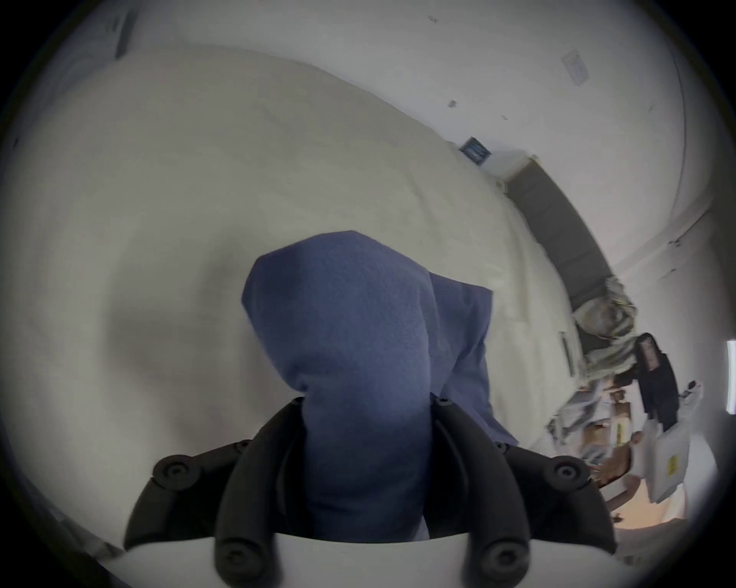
Query: checking depth order, pixel x=218, y=139 or pixel x=506, y=283 nearer the camera?
Result: pixel x=218, y=139
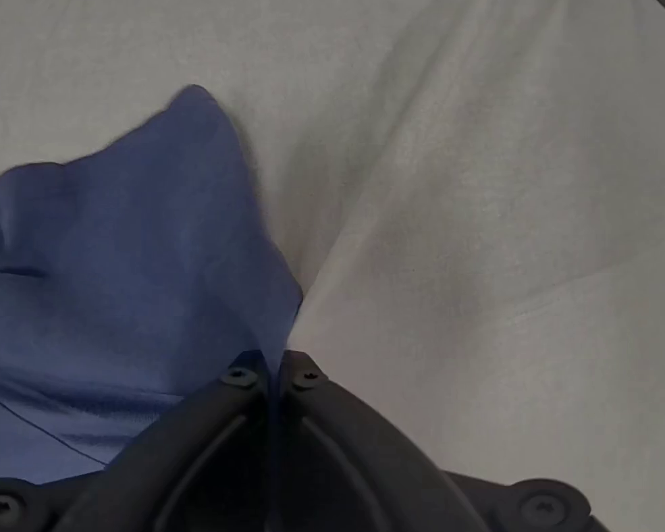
Query: checking depth order, pixel x=247, y=373 or pixel x=235, y=102 nearer the camera?
Result: pixel x=247, y=373
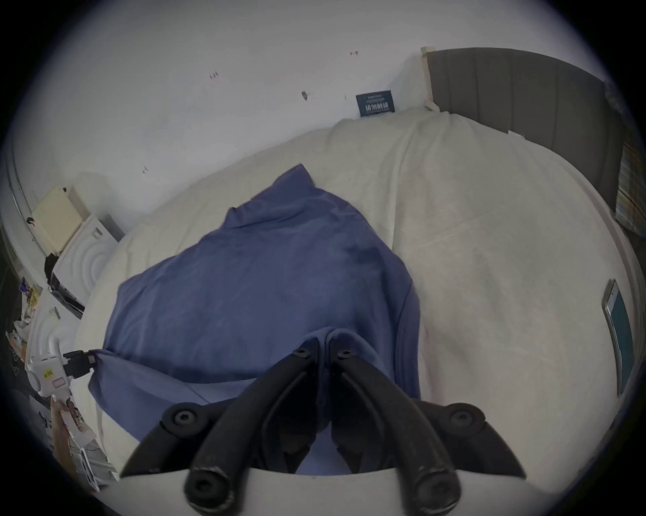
Query: checking depth order, pixel x=223, y=296 or pixel x=326, y=199 nearer the camera?
Result: pixel x=223, y=296
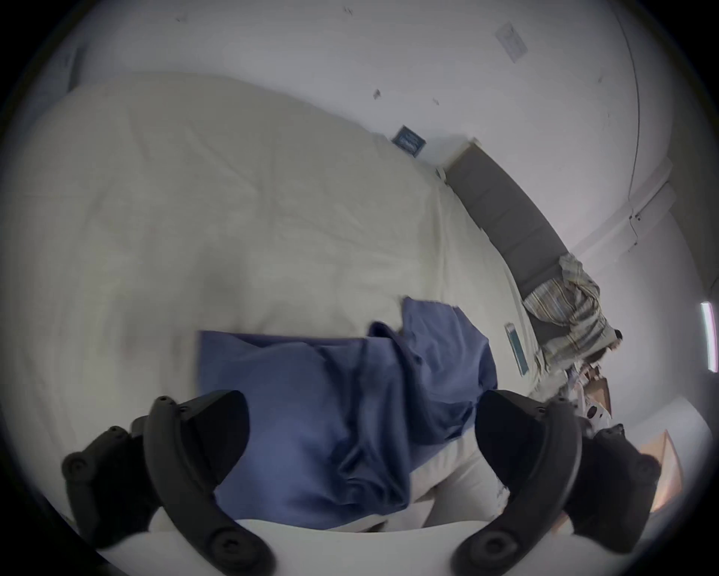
Query: checking depth order, pixel x=427, y=274 or pixel x=301, y=290 nearer the camera?
Result: pixel x=301, y=290
